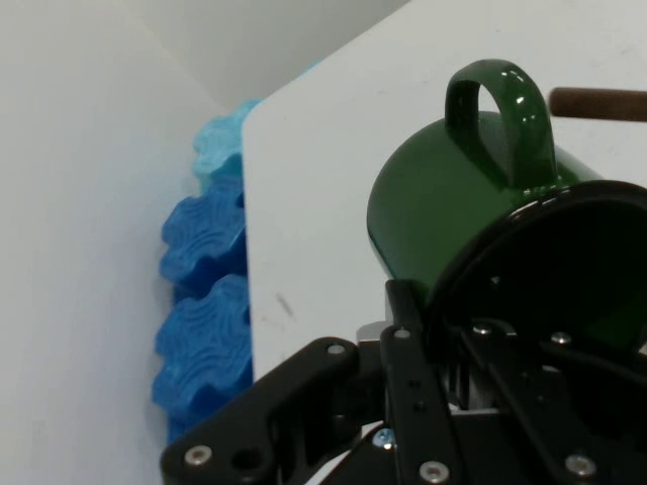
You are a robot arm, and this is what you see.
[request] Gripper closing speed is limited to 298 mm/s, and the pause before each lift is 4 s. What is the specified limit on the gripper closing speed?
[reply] 298 mm/s
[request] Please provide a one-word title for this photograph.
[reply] Grasp
[request] camera to the green mug at 444,202 distance pls
[reply] 7.3 inches
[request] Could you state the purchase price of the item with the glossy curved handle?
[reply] The purchase price cannot be determined from the photograph.
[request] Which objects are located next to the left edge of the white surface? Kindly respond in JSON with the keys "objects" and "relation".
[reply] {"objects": "blue wavy-edged items", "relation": "next to the left edge of the white surface"}
